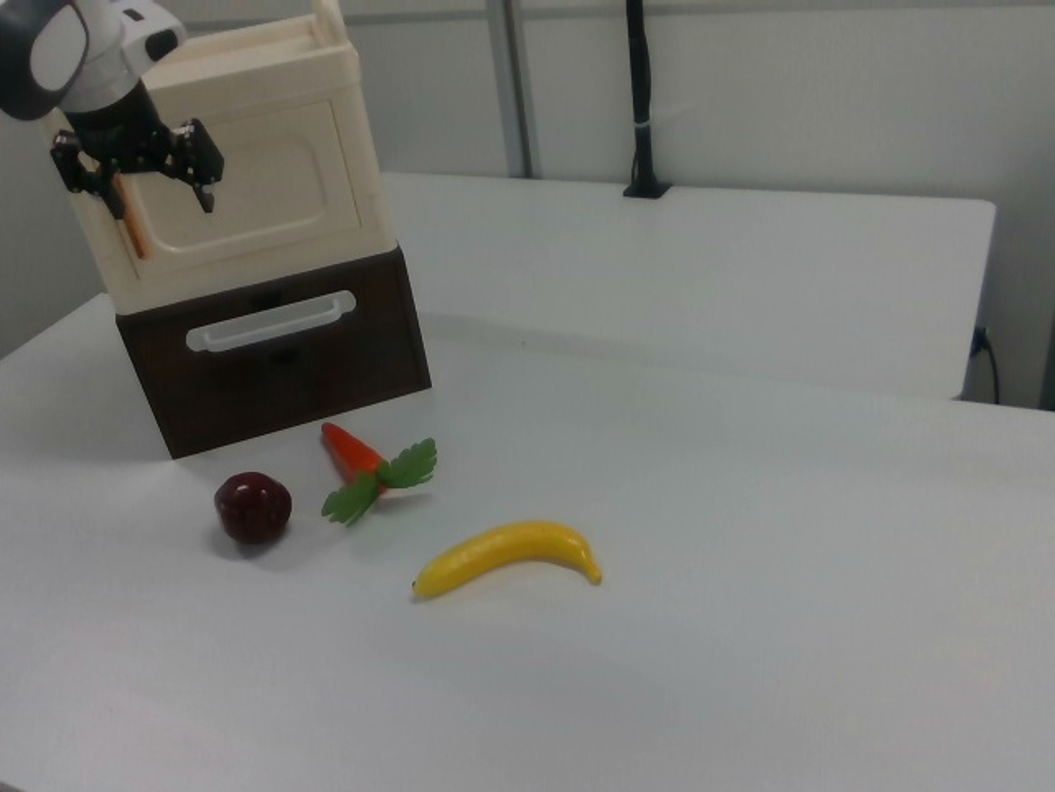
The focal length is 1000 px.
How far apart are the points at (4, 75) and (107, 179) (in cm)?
25.0
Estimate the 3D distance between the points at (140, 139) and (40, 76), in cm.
17.6
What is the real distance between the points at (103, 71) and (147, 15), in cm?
7.9
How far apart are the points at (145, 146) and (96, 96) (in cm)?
9.2
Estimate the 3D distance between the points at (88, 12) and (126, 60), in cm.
5.8
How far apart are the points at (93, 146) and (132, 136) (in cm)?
3.8
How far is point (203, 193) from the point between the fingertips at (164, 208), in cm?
5.6
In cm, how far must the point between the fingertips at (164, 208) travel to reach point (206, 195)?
5.7
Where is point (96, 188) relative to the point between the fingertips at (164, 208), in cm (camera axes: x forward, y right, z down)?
-4.5, -5.0, -1.1
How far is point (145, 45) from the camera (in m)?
0.874
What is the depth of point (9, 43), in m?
0.720
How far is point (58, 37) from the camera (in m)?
0.754
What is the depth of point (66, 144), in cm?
95.0
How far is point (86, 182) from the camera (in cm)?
99.1
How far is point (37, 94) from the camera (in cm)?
75.0
